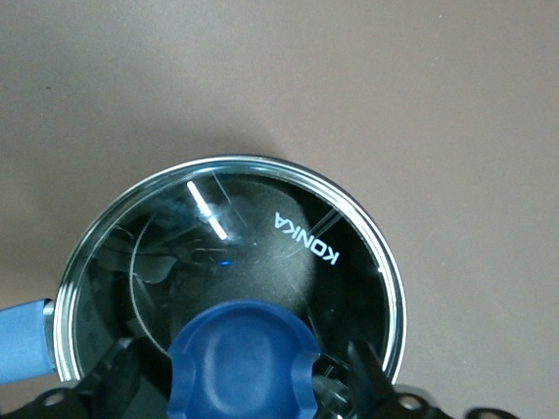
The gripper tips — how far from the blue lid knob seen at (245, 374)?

Around 2.5 cm.

